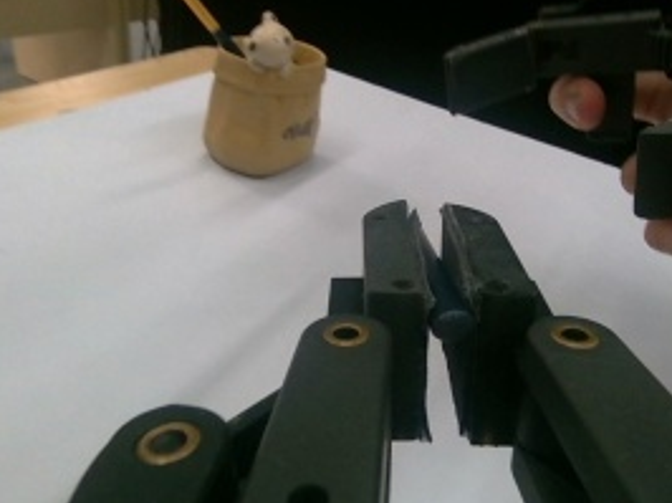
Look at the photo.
What displacement of the pen pot at (261, 125), in camera-frame left/right, up/down and forward/back, would make it coincide with the little white toy at (269, 44)? A rough figure will do.
Right: 11 millimeters, then up: 42 millimeters, then back: 32 millimeters
Would the gripper, opening to 60 millimeters, be wide enough for the little white toy? Reply YES or NO.
YES
